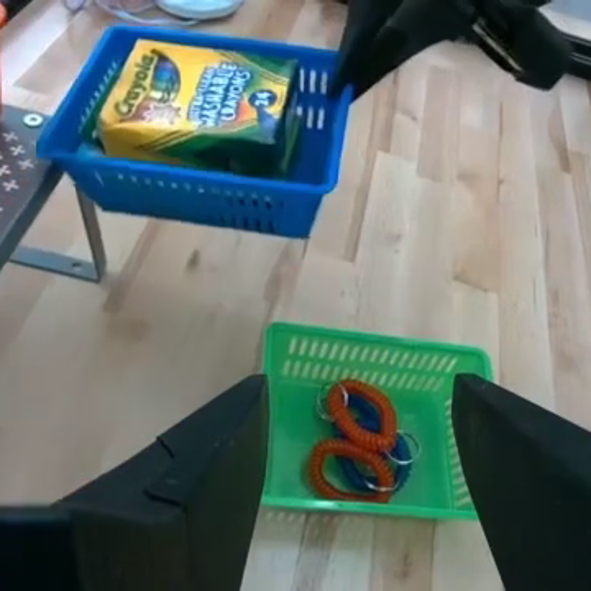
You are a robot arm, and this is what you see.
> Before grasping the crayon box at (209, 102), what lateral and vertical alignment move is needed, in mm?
left by 69 / up by 58
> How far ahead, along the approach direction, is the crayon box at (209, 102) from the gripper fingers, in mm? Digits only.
211
